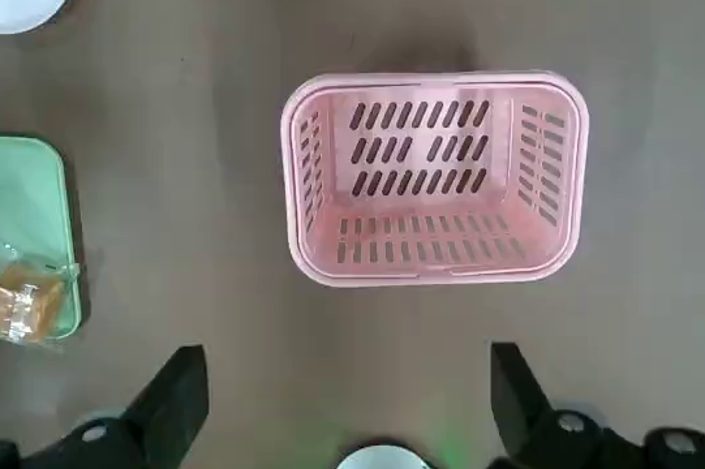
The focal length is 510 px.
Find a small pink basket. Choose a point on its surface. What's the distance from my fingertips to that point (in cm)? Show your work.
Where the fingertips would meet: pixel (353, 348), depth ≈ 15.6 cm
Small pink basket: pixel (441, 179), depth ≈ 61.7 cm
Forward = object depth - fingertip depth = 61.7 - 15.6 = 46.1 cm
Right of the fingertips ≈ 8.2 cm
Down from the fingertips ≈ -4.6 cm
Total distance = √(forward² + right² + down²) = √(46.1² + 8.2² + (-4.6)²) = 47.0 cm
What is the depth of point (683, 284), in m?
0.66
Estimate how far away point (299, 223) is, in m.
0.46
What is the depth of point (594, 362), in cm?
68.8
